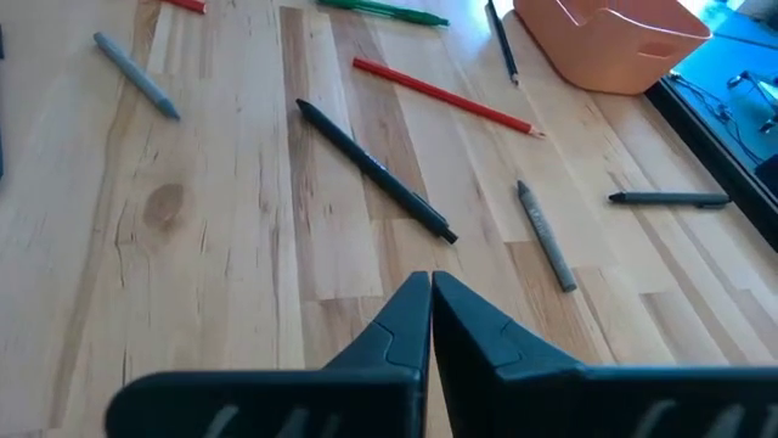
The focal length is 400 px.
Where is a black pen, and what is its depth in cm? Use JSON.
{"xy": [409, 200], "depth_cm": 24.5}
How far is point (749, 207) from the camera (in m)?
0.360
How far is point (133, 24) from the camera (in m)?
0.275
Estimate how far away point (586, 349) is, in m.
0.225
